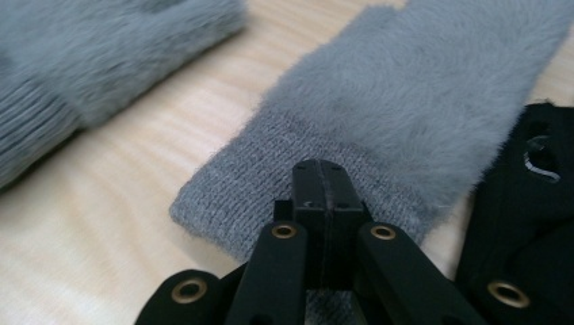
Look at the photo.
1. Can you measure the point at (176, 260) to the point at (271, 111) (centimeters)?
7.5 centimeters.
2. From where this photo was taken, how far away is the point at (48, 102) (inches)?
5.0 inches.
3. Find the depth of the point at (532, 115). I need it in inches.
5.6 inches.
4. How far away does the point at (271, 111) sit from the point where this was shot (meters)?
0.126 meters.
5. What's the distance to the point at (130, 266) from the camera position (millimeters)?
122 millimeters.
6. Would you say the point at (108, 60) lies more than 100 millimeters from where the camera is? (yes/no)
Yes.
